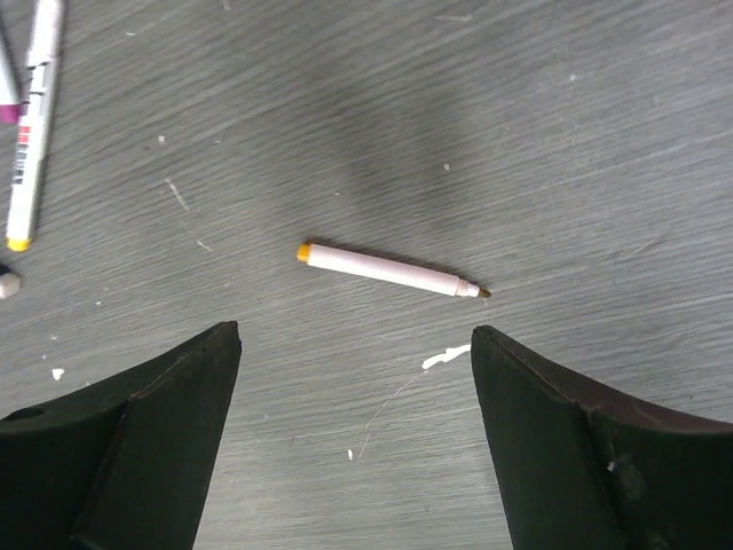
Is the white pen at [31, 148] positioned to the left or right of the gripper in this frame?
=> left
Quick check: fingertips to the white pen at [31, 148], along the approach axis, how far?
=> 9.1 cm
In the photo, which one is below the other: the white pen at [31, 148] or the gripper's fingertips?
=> the gripper's fingertips
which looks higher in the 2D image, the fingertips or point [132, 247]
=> point [132, 247]
